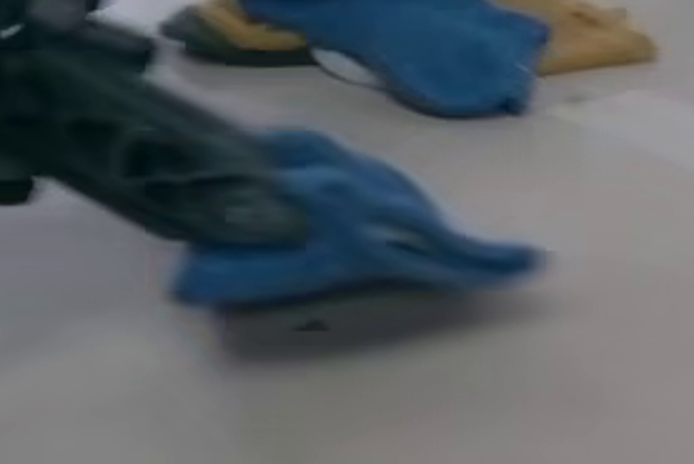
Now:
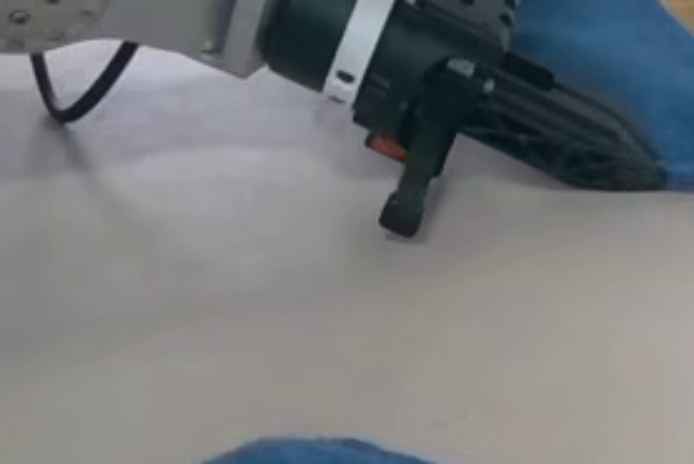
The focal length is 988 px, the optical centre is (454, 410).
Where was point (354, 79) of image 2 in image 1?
moved
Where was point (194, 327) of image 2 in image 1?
[53, 233]
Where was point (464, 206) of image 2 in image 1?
hidden
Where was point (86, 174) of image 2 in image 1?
out of view
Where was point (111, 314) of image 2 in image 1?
out of view
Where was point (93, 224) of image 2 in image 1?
out of view
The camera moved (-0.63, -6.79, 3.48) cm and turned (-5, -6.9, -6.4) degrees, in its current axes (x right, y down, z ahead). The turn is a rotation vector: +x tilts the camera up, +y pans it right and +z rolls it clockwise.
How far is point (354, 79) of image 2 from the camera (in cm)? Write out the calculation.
Same point in image 1: it moved, so can't triangulate
Depth by eye ~ 30.0 cm
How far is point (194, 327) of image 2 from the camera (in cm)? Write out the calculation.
Same point in image 1: (53, 233)
Lens distortion: small
Without the rotation = (53, 233) rotated by (5, 6.9, 6.4) degrees = (205, 115)
Parallax in y = 115 - 327 = -212 px
Pixels from centre = 115 - 410 = -295 px
Depth = (focal length * move down - pixels from centre * move ahead) / parallax = (988 * (-6.79) - (-295) * 3.48) / (-212) = (-6708.52 - (-1026.6)) / (-212) = -5681.92 / (-212) = 26.8 cm
